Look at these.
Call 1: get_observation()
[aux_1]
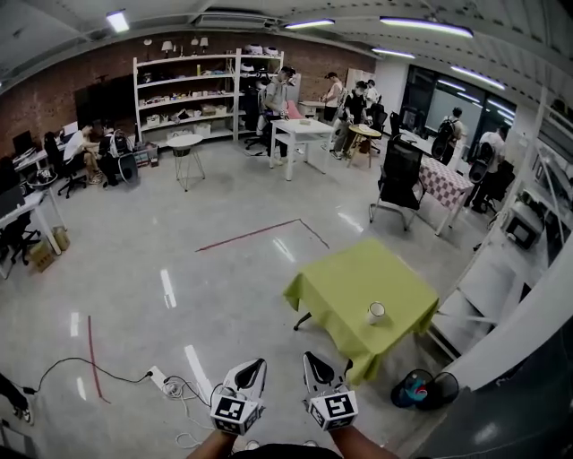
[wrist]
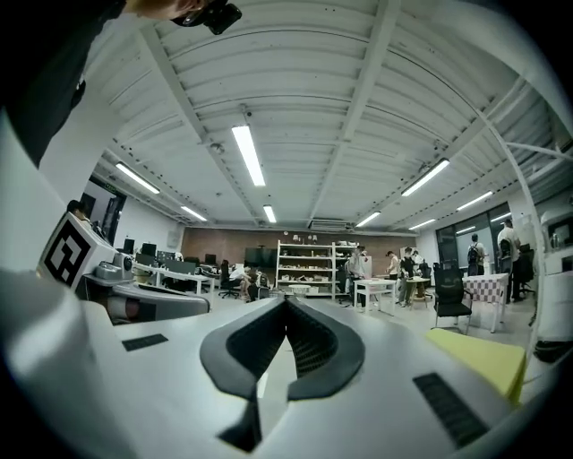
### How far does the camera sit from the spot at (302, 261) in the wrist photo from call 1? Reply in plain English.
Looks like 4.63 meters.

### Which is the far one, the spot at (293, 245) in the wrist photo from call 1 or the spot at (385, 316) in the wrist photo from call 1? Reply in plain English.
I think the spot at (293, 245) in the wrist photo from call 1.

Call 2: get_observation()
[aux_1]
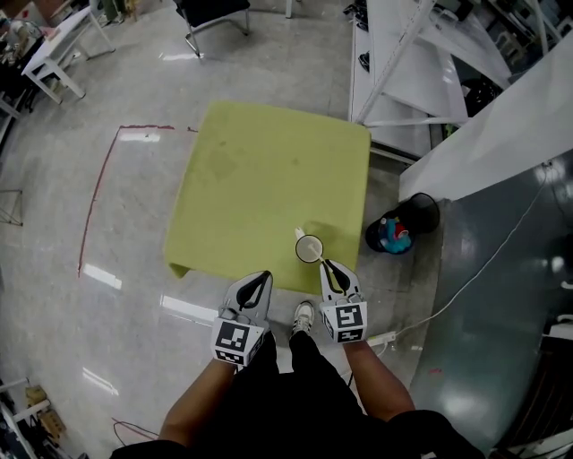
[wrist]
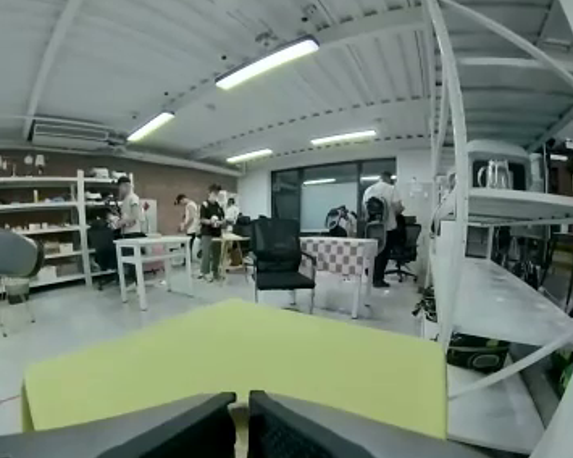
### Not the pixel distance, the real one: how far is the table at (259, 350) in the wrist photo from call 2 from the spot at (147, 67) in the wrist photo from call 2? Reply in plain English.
Just about 3.36 meters.

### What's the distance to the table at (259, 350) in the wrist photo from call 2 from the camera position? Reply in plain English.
It's roughly 0.45 meters from the lens.

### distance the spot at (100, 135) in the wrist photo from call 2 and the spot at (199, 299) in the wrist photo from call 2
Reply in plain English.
Roughly 3.30 meters in a straight line.

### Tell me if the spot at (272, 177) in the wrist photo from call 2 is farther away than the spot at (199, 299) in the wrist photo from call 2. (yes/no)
yes

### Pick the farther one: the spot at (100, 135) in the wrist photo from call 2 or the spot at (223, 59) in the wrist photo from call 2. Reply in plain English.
My answer is the spot at (100, 135) in the wrist photo from call 2.

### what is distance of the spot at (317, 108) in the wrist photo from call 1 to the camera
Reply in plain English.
That's 1.31 meters.

